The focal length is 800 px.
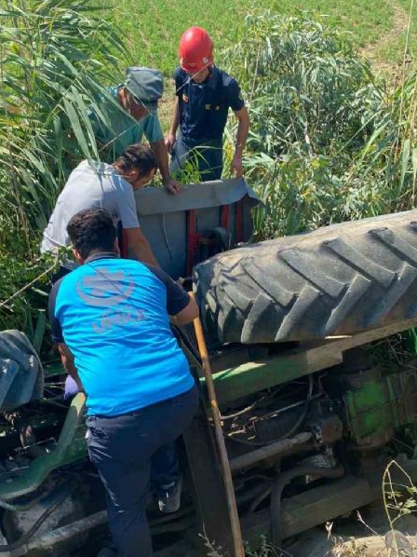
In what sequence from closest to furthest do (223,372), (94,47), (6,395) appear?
(6,395), (223,372), (94,47)

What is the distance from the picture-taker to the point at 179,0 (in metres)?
21.8

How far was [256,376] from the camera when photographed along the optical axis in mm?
3136

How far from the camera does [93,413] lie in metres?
2.74

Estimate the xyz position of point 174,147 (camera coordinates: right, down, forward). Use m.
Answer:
(-0.23, -0.87, 5.40)

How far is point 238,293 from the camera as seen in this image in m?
3.06

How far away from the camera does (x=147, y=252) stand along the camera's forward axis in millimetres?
3417

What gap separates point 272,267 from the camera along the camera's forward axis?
9.95ft

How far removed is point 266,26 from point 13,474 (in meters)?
4.19

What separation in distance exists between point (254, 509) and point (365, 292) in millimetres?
1014

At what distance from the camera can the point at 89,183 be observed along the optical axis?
3.32m

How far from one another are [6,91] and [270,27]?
9.36 feet

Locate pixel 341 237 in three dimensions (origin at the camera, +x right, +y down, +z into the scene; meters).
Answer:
(0.50, -0.15, 3.09)

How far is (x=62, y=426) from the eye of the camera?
3.29 m

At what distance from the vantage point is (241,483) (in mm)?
3263

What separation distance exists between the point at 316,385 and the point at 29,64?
1.86 m

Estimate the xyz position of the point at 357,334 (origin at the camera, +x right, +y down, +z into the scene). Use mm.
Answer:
(593, 225, 3218)

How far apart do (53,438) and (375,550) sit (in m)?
1.39

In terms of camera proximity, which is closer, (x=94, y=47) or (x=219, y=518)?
(x=219, y=518)

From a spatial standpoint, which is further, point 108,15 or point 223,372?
point 108,15

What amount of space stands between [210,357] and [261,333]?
377 mm

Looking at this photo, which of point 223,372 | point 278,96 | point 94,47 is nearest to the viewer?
point 223,372

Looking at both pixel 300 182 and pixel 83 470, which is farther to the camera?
pixel 300 182
